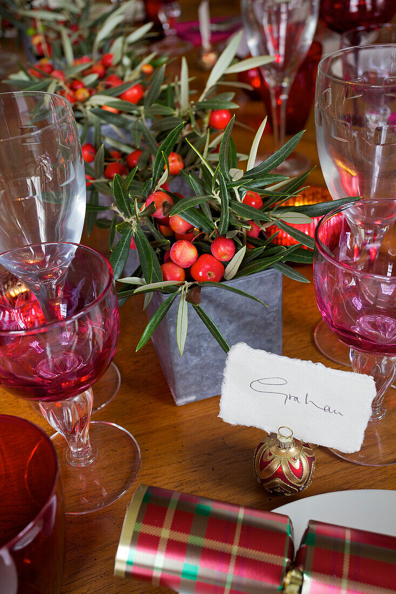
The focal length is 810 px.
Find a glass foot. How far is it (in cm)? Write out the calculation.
Position in the image: (101, 470)
Endpoints: (66, 512), (126, 431)
Span in the image = sqrt((126 - 66)**2 + (512 - 431)**2) = 101 px
Real span ~ 5.9 cm
Distance from the camera = focal length * real span / span in the image = 810 * 5.9 / 101 = 47.3 cm
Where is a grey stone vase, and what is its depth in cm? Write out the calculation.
Position in the image: (229, 323)
Endpoints: (165, 375), (282, 277)
Span in the image = sqrt((282 - 165)**2 + (375 - 277)**2) = 153 px
Real span ~ 9.2 cm
Distance from the camera = focal length * real span / span in the image = 810 * 9.2 / 153 = 48.7 cm
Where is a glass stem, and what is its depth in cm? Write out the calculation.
Position in the image: (73, 426)
Endpoints: (65, 399), (85, 465)
Span in the image = sqrt((85 - 65)**2 + (465 - 399)**2) = 69 px
Real span ~ 3.9 cm
Distance from the camera = focal length * real span / span in the image = 810 * 3.9 / 69 = 45.8 cm
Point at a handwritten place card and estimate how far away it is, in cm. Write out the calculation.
Position in the image: (296, 398)
Endpoints: (223, 378), (368, 417)
Span in the image = sqrt((368 - 223)**2 + (417 - 378)**2) = 150 px
Real span ~ 7.8 cm
Distance from the camera = focal length * real span / span in the image = 810 * 7.8 / 150 = 42.1 cm
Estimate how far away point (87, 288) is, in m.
0.461
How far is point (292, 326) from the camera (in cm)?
56.8
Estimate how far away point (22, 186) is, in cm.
46.1
